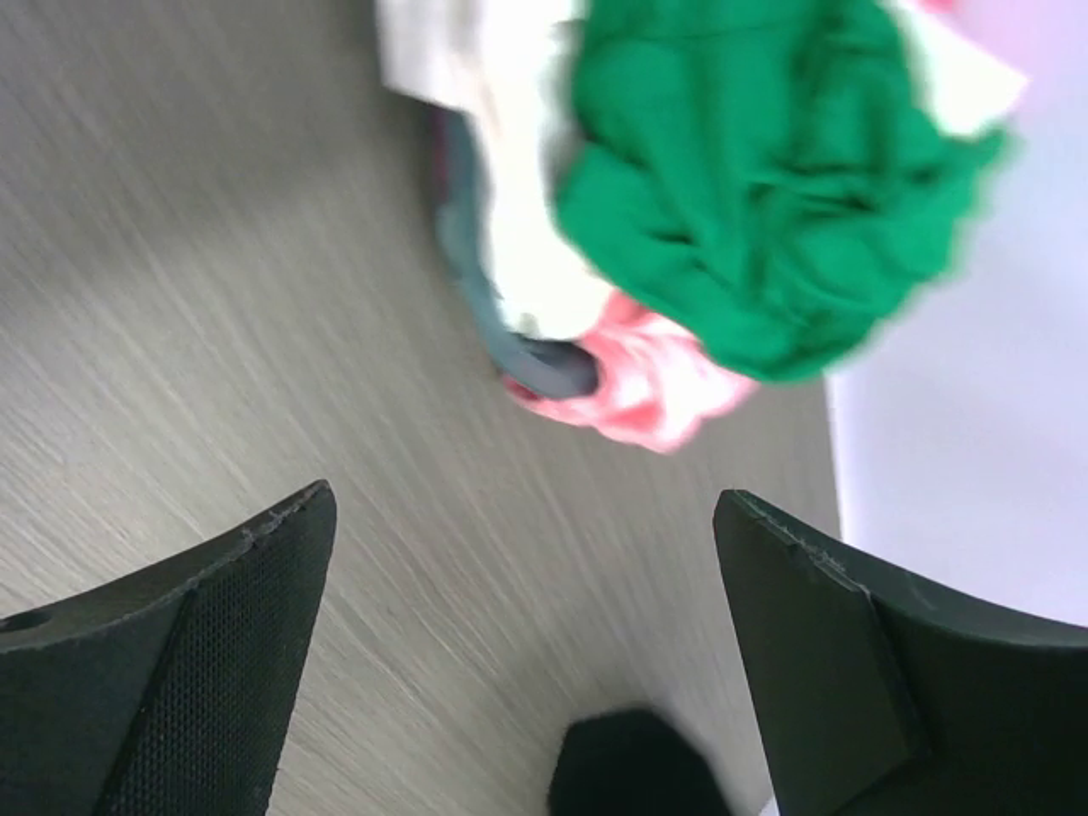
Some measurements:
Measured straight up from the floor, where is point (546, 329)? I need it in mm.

76 mm

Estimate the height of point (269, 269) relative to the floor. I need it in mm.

0 mm

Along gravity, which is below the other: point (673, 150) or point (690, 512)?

point (690, 512)

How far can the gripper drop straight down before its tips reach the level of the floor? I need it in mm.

215 mm

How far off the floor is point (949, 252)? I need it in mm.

165 mm

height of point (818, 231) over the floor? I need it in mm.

128 mm

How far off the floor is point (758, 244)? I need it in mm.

108 mm

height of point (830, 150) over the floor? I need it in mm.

131 mm

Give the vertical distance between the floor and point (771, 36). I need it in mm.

116 mm

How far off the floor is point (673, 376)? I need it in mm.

99 mm

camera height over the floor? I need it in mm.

321 mm

